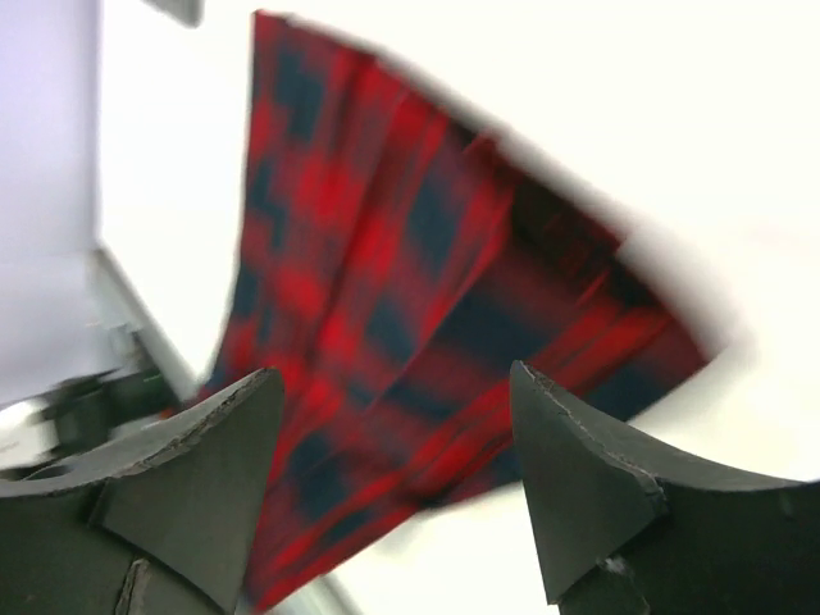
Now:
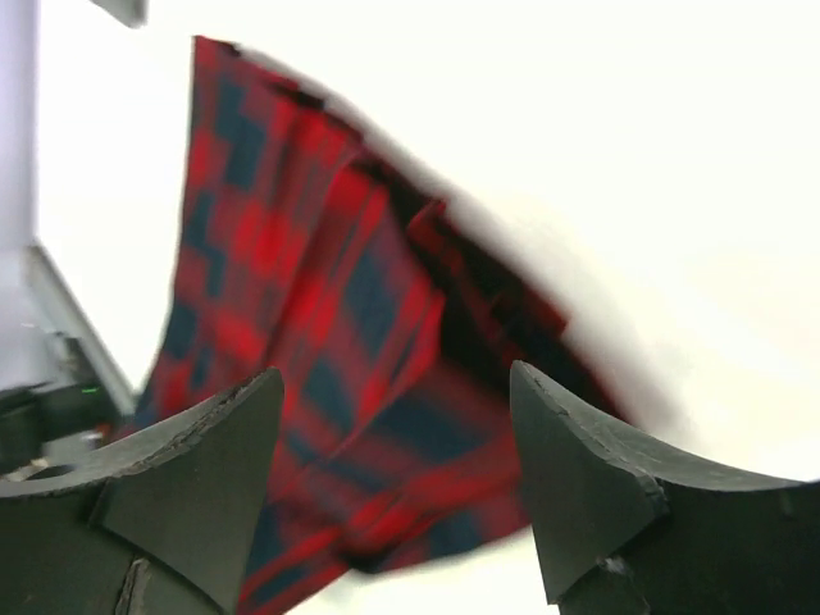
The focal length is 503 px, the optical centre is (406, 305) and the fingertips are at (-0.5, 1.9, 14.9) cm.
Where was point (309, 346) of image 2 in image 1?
[371, 284]
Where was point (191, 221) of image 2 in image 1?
[254, 185]
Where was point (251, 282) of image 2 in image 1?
[313, 233]
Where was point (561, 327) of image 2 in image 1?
[617, 244]
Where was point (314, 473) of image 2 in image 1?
[375, 415]
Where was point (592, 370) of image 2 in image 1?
[646, 286]
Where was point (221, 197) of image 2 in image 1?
[281, 159]
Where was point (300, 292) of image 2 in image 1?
[361, 234]
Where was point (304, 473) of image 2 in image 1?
[365, 417]
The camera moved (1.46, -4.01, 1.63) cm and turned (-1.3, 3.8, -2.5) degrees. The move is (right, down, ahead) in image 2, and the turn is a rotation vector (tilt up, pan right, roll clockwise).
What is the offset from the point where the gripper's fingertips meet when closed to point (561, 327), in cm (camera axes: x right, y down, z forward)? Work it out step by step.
Match in image 1: (617, 244)
Lens distortion: small
Corrected for the turn = (617, 244) rotated by (1.3, -3.8, 2.5) degrees = (582, 242)
Disparity in y = 242 - 327 = -85 px
Pixels from centre = 242 - 305 = -63 px
Depth = (focal length * move down - pixels from centre * move ahead) / disparity = (503 * (-4.01) - (-63) * 1.63) / (-85) = (-2017.03 - (-102.69)) / (-85) = -1914.34 / (-85) = 22.5 cm
Right of the camera = (x - centre x) * depth / focal length = (561 - 406) * 22.5 / 503 = 6.9 cm
Down from the camera = (y - centre y) * depth / focal length = (327 - 305) * 22.5 / 503 = 1.0 cm
From the fingertips = (right, down, depth) - fingertips = (6.9, 1.0, 22.5) - (-0.5, 1.9, 14.9) = (7.4, -0.9, 7.6) cm
Between the fingers? no
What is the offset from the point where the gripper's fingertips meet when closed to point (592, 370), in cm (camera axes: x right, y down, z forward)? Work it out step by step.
Match in image 1: (646, 286)
Lens distortion: small
Corrected for the turn = (646, 286) rotated by (1.3, -3.8, 2.5) degrees = (607, 285)
Disparity in y = 285 - 370 = -85 px
Pixels from centre = 285 - 305 = -20 px
Depth = (focal length * move down - pixels from centre * move ahead) / disparity = (503 * (-4.01) - (-20) * 1.63) / (-85) = (-2017.03 - (-32.6)) / (-85) = -1984.43 / (-85) = 23.3 cm
Right of the camera ≈ 8.8 cm
Down from the camera ≈ 3.1 cm
From the fingertips = (right, down, depth) - fingertips = (8.8, 3.1, 23.3) - (-0.5, 1.9, 14.9) = (9.3, 1.2, 8.4) cm
Between the fingers? no
